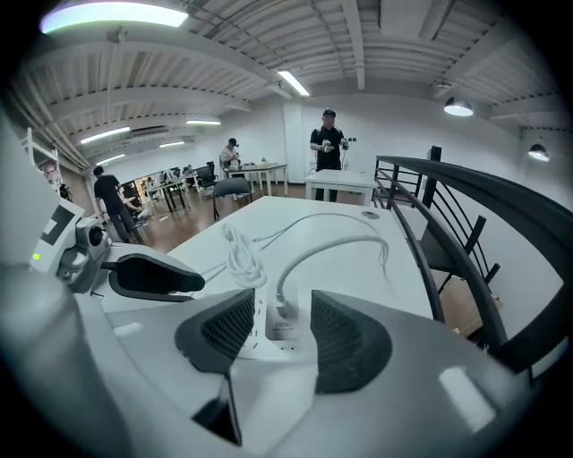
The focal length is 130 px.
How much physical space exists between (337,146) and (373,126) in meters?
2.050

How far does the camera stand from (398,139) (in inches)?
86.67

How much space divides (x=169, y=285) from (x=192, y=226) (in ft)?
8.655

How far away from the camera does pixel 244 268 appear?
262 millimetres

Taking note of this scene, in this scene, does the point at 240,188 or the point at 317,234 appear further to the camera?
the point at 240,188

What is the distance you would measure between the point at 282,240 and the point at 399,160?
1151mm

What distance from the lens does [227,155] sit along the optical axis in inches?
111.26

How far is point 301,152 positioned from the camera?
345.4 cm

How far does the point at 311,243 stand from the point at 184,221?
120.52 inches

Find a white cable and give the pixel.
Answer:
(329,245)

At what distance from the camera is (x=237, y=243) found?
12.84 inches

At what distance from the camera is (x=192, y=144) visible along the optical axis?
483.5 cm

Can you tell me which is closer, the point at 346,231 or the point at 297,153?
the point at 346,231

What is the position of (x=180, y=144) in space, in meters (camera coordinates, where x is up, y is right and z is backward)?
(3.522, -4.559, -4.456)

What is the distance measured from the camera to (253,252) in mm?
311

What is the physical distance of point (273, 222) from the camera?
1.446 ft

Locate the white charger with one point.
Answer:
(279,323)

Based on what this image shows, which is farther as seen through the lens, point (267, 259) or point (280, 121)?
point (280, 121)

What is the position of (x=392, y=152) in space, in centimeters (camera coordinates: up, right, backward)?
(169.2, 250.5, -240.7)
